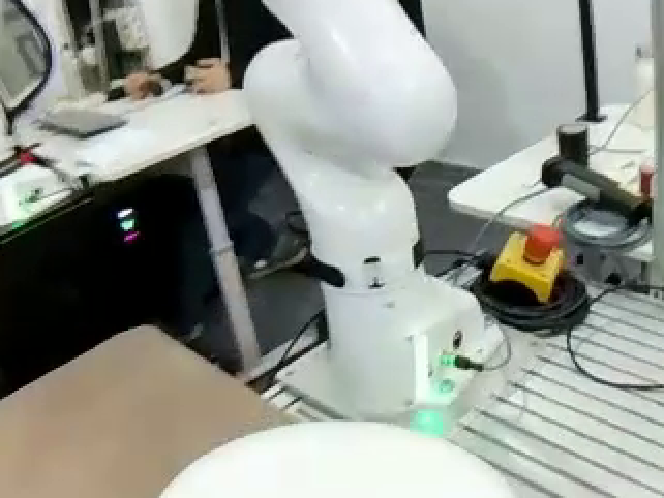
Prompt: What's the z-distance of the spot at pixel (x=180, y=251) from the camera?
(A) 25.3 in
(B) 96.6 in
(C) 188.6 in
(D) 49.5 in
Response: B

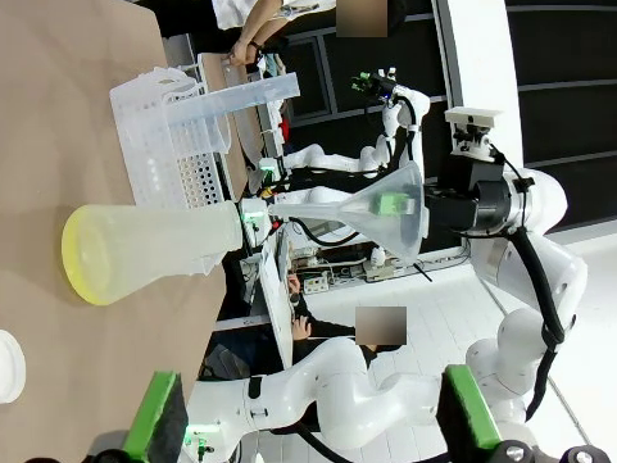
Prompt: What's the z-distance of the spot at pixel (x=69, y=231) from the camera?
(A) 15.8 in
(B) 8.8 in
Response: A

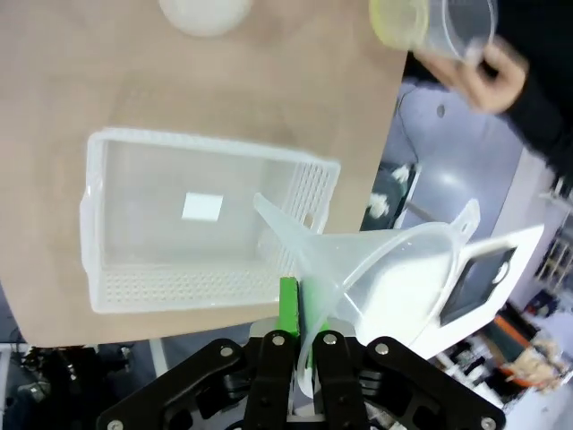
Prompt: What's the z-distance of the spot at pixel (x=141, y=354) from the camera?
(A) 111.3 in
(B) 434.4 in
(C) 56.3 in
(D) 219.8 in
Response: C

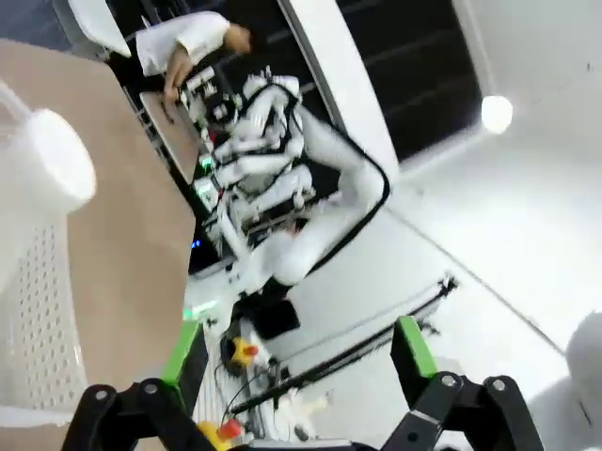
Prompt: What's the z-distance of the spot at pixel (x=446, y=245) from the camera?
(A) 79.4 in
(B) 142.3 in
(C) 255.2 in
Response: B

